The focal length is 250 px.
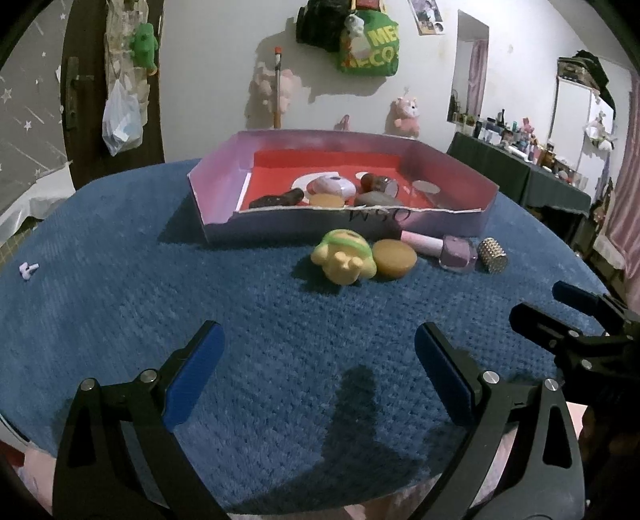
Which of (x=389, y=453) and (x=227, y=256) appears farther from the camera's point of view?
(x=227, y=256)

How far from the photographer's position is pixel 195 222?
0.243m

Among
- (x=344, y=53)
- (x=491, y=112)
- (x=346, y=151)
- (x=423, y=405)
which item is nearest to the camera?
(x=423, y=405)

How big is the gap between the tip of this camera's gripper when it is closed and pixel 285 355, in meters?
0.030

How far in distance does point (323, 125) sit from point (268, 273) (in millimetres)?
1298

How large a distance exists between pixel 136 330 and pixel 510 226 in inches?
18.33

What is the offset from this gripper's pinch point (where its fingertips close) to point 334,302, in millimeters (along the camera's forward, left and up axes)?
(38, -11, 2)

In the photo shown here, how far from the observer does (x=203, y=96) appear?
3.384ft

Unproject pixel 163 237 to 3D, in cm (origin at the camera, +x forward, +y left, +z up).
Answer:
(21.8, 15.9, 1.9)

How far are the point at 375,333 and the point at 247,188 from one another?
0.258m

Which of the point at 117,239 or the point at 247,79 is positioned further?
the point at 247,79

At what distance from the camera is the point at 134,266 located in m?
0.179

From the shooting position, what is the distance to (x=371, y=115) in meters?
1.240

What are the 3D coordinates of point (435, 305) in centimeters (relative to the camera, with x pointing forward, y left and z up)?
(17.0, -8.9, -3.8)

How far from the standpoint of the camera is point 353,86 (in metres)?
1.123

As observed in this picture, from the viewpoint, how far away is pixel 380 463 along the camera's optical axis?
0.274 feet

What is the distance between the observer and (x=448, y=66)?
1.040 metres

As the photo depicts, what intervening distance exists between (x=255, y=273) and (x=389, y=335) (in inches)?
4.29

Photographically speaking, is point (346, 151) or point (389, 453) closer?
point (389, 453)

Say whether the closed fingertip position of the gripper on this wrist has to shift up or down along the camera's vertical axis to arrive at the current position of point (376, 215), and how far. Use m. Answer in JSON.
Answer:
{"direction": "up", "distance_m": 0.070}

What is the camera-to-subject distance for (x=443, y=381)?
0.248 feet

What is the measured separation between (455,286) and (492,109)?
1.889 meters

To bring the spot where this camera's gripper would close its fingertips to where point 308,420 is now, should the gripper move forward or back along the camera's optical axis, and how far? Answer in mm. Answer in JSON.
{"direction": "back", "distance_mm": 28}

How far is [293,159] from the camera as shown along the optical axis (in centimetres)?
37.9

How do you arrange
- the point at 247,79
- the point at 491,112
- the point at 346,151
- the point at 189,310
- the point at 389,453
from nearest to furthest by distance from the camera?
1. the point at 389,453
2. the point at 189,310
3. the point at 346,151
4. the point at 247,79
5. the point at 491,112

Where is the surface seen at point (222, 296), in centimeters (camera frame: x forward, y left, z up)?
(16.5, 6.8, -2.9)

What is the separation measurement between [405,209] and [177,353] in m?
0.200
